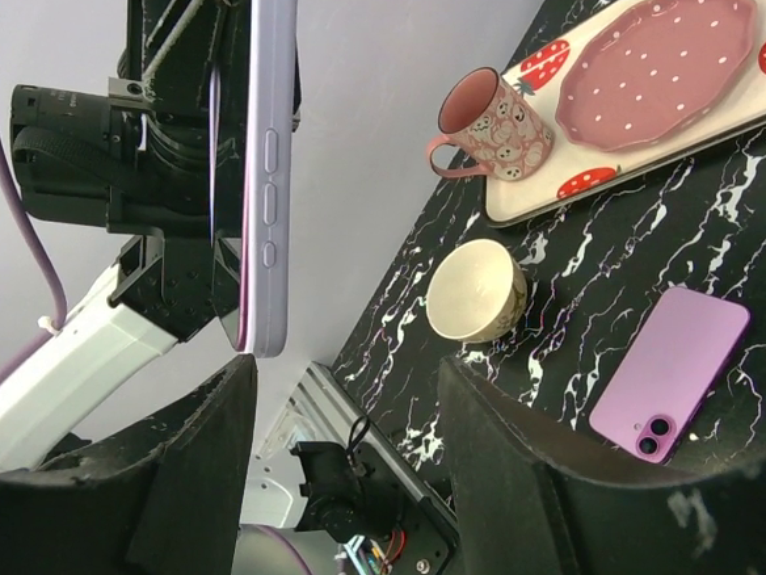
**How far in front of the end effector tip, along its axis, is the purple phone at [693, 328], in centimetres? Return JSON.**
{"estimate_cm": 17.2}

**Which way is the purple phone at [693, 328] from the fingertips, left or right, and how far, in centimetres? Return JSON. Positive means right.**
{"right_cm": 28.5}

